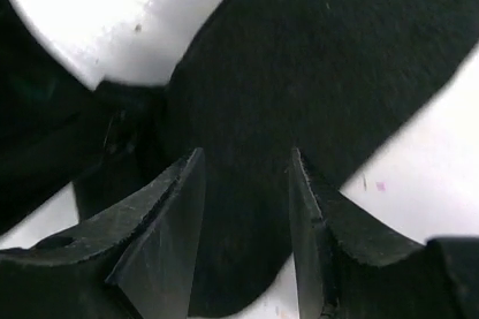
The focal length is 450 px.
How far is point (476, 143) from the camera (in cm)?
18.2
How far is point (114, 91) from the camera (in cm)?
18.3
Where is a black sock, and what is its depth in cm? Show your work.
Pixel: (358, 13)
Opposite edges: (223, 1), (384, 141)
Apparent span = sqrt((384 - 223)^2 + (141 - 1)^2) = 213 px
Physical span ≈ 8.9 cm
Distance = focal length * physical span / apparent span = 450 * 8.9 / 213 = 18.8 cm
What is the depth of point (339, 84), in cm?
18.4
